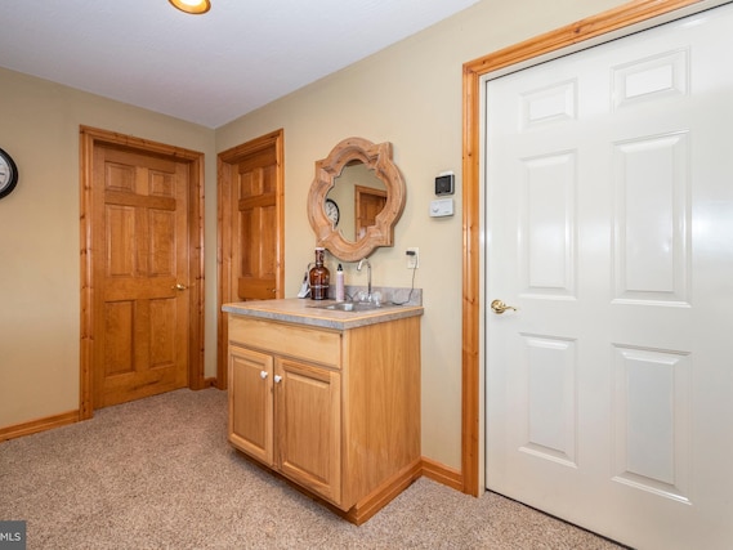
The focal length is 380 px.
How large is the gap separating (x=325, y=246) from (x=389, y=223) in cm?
53

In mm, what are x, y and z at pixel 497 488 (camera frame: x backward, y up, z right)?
(-1894, -1040, 635)

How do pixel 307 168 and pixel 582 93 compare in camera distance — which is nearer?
pixel 582 93

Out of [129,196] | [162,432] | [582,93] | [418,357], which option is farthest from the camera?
[129,196]

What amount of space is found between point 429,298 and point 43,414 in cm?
271

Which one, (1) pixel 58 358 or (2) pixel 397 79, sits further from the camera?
(1) pixel 58 358

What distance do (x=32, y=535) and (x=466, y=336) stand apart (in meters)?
2.03

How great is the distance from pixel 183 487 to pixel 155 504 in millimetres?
155

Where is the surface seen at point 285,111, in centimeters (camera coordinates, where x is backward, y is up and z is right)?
(-279, 120, -60)

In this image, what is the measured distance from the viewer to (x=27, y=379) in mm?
2452

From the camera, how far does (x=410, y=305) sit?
2052 millimetres

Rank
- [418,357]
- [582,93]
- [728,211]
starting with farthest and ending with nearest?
[418,357]
[582,93]
[728,211]

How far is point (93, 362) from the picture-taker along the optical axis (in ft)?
9.12

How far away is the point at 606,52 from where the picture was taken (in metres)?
1.60

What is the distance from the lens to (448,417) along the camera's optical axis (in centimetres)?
196

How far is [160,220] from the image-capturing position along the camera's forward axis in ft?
10.6

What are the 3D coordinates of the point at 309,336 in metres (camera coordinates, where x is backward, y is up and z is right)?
(-1.71, -0.28, -0.26)

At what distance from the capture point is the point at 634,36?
154 cm

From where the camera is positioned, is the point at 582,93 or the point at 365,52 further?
the point at 365,52

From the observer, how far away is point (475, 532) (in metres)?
1.62

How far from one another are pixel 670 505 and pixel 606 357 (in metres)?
0.56

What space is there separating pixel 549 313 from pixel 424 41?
1524 millimetres

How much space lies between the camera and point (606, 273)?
161 centimetres
